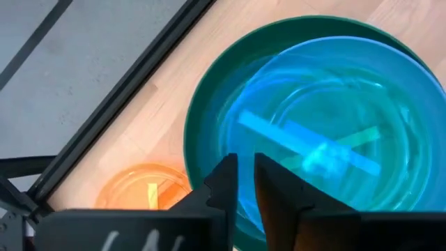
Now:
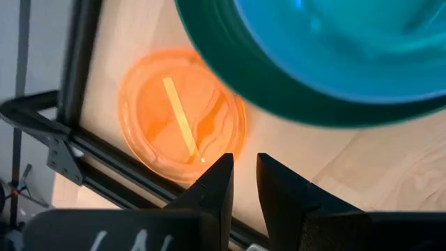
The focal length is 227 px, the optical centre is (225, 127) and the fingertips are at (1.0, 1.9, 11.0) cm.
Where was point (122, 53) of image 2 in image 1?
[121, 153]
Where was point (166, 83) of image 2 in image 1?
[150, 187]
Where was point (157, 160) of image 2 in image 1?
out of view
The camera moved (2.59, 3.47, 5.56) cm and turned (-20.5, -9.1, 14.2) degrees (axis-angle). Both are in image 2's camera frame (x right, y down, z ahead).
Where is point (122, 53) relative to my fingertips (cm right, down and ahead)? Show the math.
In image 1: (121, 153)
Lens distortion: small
Without the rotation = (121, 153) rotated by (20.5, 9.1, -14.2) degrees = (161, 92)
Disparity in x = 161 - 122 = 39 px
Pixels from centre = 161 - 225 = -64 px
Depth = (focal length * move right - pixels from centre * move ahead) / disparity = (227 * 2.59 - (-64) * 5.56) / 39 = (587.93 - (-355.84)) / 39 = 943.77 / 39 = 24.2 cm
Right of the camera = (x - centre x) * depth / focal length = (122 - 225) * 24.2 / 227 = -11.0 cm
Down from the camera = (y - centre y) * depth / focal length = (53 - 127) * 24.2 / 227 = -7.9 cm
Offset = (right, down, depth) - fingertips = (-11.0, -7.9, 24.2) - (1.0, 1.9, 11.0) = (-12.0, -9.8, 13.2) cm
Would closing now pinch that exact spot? no
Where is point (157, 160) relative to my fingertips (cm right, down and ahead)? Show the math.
In image 1: out of view, so can't triangulate
Depth ≈ 27.3 cm
Right of the camera = (x - centre x) * depth / focal length = (157 - 225) * 27.3 / 227 = -8.2 cm
Down from the camera = (y - centre y) * depth / focal length = (160 - 127) * 27.3 / 227 = 4.0 cm
Offset = (right, down, depth) - fingertips = (-8.2, 4.0, 27.3) - (1.0, 1.9, 11.0) = (-9.2, 2.1, 16.3) cm
Would closing now pinch that exact spot? no
